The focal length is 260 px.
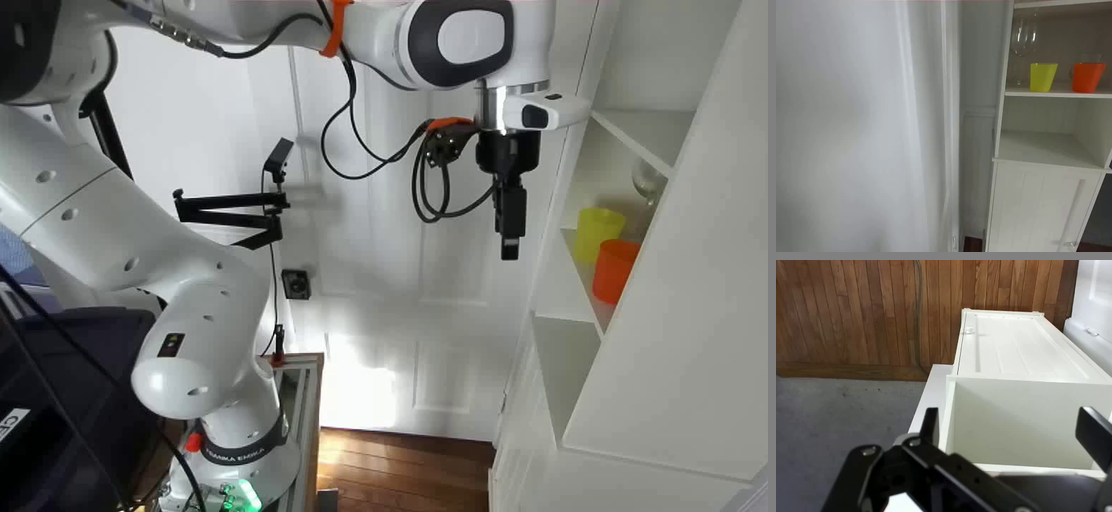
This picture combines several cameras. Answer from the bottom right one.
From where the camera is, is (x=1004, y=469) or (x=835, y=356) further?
(x=835, y=356)

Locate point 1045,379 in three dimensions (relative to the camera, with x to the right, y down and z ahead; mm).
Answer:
(216, -14, 536)

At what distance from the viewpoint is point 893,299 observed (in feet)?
4.481

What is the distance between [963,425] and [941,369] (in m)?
0.823

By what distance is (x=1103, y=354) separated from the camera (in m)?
0.919

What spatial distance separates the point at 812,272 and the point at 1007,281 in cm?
98.1

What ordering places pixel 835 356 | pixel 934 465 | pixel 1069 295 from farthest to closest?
pixel 835 356 > pixel 1069 295 > pixel 934 465

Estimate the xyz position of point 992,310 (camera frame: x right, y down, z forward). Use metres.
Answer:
(0.235, -0.362, 1.229)

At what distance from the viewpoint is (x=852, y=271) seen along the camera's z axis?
132.2 cm

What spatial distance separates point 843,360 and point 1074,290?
1.322 meters

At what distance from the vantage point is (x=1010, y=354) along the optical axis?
0.748 meters

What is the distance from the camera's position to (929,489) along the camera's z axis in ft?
0.332

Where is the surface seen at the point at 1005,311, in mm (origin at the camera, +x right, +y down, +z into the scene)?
(295, -356, 1216)

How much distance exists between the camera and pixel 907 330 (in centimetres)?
143.5

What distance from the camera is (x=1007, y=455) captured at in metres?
0.611

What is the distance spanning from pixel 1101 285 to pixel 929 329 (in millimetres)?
829

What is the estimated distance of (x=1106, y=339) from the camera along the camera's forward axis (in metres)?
0.909

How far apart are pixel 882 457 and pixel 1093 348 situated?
1.103m

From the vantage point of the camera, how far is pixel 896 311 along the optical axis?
1394mm

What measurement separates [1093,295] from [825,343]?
1.400 meters

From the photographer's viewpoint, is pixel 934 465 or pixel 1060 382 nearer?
pixel 934 465

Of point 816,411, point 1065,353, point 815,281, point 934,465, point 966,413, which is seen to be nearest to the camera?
point 934,465

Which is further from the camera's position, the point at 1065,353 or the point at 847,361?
the point at 847,361
